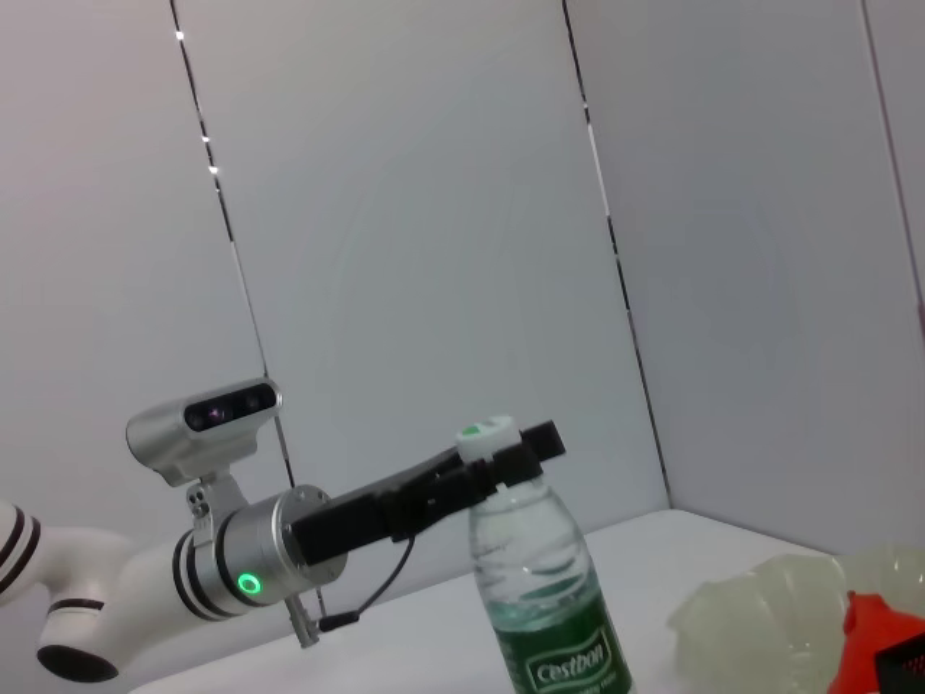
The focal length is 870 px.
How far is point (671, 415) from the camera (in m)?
0.954
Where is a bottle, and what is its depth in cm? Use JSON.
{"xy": [535, 567], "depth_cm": 42.9}
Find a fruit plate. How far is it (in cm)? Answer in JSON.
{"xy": [759, 632], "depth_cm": 57.6}
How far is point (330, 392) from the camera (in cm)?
88.6
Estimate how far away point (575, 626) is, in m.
0.423
